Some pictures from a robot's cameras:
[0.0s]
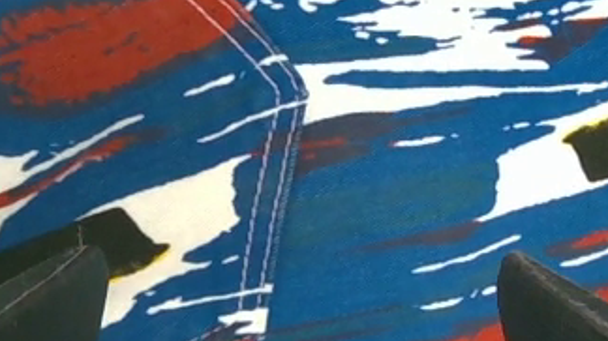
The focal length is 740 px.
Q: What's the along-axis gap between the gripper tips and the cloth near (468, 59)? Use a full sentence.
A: The approach-axis offset between the TCP and the cloth near (468, 59) is 8.0 cm.
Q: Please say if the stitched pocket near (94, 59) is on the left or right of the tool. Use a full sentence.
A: The stitched pocket near (94, 59) is positioned to the gripper's left.
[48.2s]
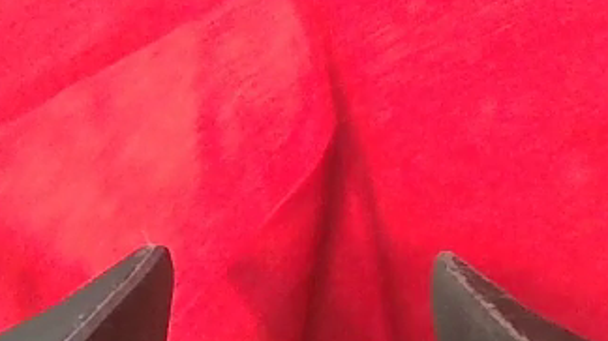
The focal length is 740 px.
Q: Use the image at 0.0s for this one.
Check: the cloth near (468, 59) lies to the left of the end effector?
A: no
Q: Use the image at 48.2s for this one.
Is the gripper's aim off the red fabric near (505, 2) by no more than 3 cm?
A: no
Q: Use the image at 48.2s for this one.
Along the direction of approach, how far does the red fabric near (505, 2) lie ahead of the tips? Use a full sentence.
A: The gripper's remaining advance to be level with the red fabric near (505, 2) is 5.8 cm.
